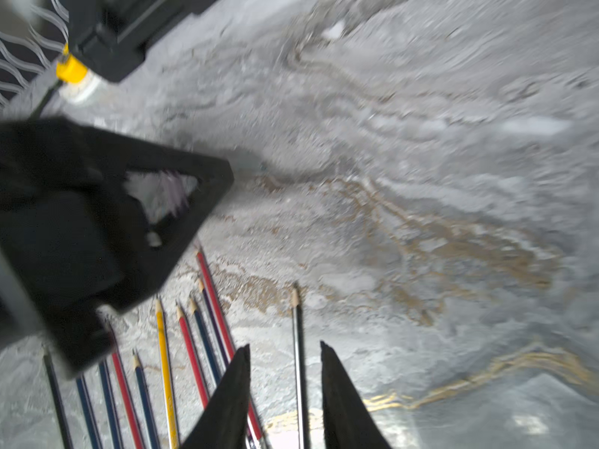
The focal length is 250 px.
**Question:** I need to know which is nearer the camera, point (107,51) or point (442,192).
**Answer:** Point (442,192)

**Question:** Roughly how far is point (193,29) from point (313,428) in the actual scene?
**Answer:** 0.440m

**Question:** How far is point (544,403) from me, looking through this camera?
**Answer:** 0.146m

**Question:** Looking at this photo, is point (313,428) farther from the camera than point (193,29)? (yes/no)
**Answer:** No

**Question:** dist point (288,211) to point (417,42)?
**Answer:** 0.170m

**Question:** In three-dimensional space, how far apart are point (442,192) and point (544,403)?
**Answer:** 0.123m

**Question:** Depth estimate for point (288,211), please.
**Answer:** 0.224m

